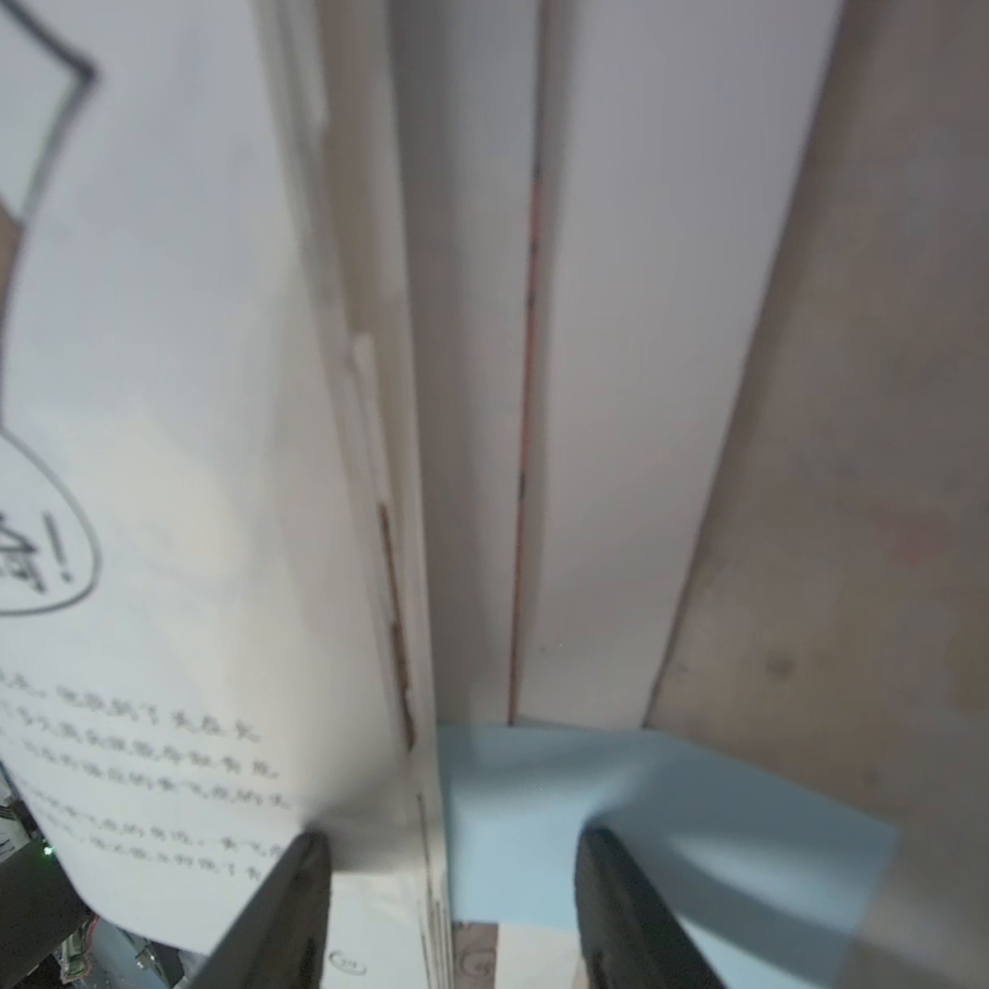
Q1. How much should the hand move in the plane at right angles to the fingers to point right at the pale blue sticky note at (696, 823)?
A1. right 1.3 in, up 0.7 in

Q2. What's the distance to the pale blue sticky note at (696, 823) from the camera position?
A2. 3.1 in

